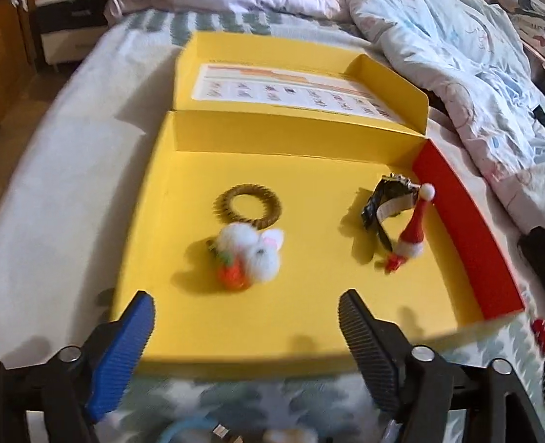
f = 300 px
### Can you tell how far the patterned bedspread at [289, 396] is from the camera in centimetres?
approx. 20.0 centimeters

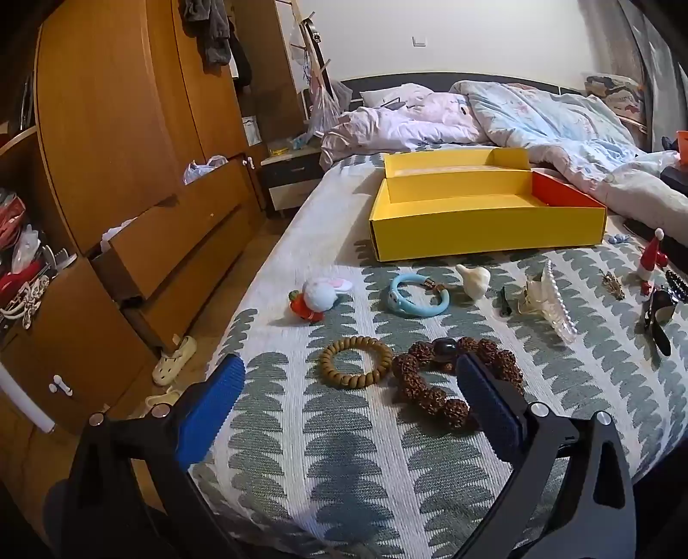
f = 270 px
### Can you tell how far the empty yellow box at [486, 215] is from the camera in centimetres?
approx. 26.4 centimeters

